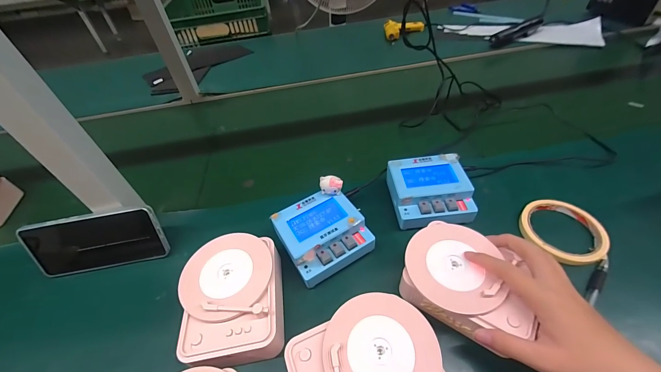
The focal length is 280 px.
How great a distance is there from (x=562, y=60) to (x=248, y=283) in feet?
3.43

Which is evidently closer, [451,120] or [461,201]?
[461,201]

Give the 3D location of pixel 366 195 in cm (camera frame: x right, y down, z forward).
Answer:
(5.8, 1.5, 44.8)

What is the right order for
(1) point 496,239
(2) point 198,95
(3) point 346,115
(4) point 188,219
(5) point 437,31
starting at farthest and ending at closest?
(5) point 437,31, (2) point 198,95, (3) point 346,115, (4) point 188,219, (1) point 496,239

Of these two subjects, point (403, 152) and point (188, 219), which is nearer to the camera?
point (188, 219)

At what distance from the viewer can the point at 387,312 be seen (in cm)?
27.0

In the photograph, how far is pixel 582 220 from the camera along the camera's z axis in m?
0.37

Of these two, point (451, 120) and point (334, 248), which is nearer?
point (334, 248)

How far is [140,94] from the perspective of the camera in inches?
34.80

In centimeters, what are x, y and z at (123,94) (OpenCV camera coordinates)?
(-62.2, -27.5, 83.7)

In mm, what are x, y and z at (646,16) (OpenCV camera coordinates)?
(882, -474, 779)

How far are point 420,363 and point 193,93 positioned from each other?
0.76 m

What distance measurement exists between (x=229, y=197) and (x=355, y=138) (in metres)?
0.31

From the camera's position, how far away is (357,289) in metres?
0.34

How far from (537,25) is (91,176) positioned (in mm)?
1119

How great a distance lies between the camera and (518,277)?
26.8 cm

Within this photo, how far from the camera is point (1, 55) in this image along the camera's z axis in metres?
0.25

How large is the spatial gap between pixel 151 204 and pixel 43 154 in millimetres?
195

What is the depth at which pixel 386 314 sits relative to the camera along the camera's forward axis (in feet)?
0.88

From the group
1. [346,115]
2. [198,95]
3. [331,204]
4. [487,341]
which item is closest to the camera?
[487,341]

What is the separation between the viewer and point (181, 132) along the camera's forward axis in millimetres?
744

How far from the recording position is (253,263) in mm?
320

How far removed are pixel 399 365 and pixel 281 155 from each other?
1.639 ft
